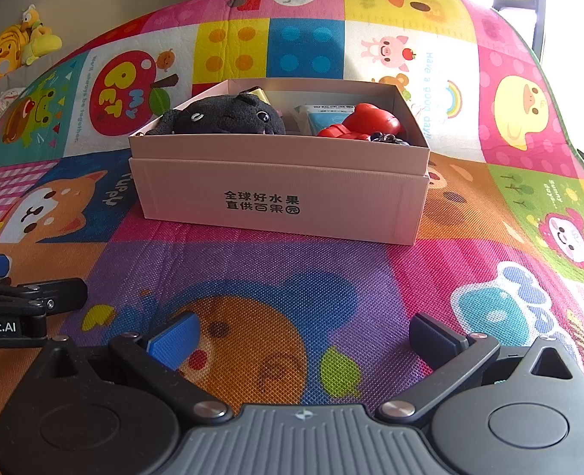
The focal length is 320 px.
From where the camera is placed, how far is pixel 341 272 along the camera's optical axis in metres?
0.184

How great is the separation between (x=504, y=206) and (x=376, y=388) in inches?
11.62

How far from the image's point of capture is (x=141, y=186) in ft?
0.691

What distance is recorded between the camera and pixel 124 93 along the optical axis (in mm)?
373

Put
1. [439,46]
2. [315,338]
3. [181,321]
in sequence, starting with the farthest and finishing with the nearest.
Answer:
[439,46] → [315,338] → [181,321]

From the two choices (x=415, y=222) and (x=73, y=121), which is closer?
(x=415, y=222)

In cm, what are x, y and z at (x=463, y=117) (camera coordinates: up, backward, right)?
(16.7, -37.6, 23.6)

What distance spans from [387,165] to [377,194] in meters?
0.019

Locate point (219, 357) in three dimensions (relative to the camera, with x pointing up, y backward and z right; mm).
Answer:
(-57, -141, -35)

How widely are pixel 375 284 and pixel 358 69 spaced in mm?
314

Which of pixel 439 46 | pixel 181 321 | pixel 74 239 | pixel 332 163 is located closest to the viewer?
pixel 181 321

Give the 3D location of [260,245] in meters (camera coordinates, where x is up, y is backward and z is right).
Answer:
(-0.005, -0.206, -0.020)

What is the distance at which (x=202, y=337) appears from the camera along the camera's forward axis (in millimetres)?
151

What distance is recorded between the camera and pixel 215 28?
361 mm

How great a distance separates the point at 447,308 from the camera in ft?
0.517

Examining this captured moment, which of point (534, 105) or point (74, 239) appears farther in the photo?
point (534, 105)

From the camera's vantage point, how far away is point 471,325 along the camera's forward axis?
0.147 meters

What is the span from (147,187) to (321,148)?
0.126 metres

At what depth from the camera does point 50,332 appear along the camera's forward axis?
0.474 feet

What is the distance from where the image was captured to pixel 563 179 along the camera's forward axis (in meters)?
0.350

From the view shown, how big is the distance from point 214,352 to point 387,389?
0.082 metres

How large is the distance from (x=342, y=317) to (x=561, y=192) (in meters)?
0.416

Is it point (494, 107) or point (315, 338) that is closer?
point (315, 338)
